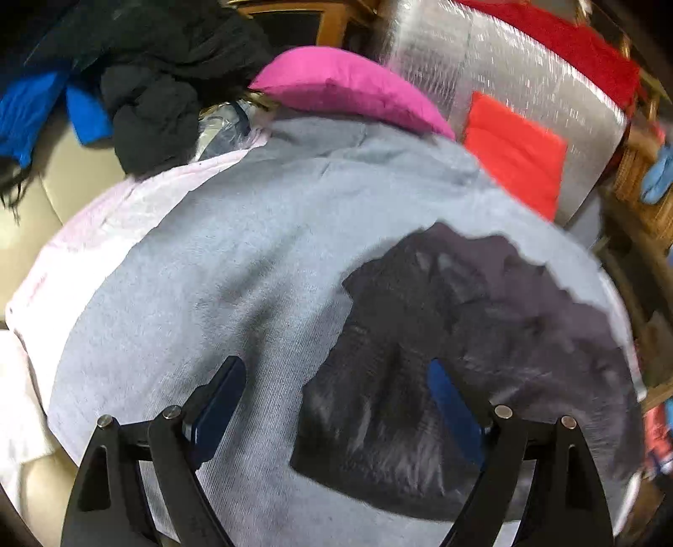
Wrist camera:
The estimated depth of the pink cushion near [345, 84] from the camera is 34.7 cm.
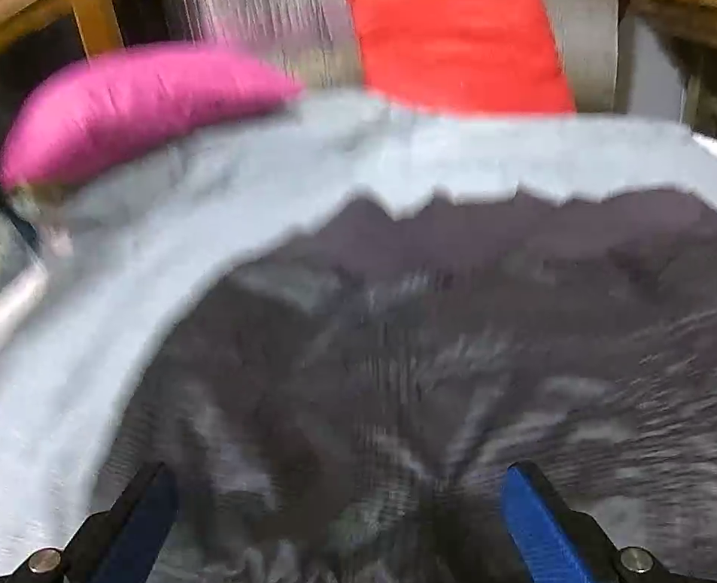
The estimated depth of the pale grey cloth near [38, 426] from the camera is 28.1 cm.
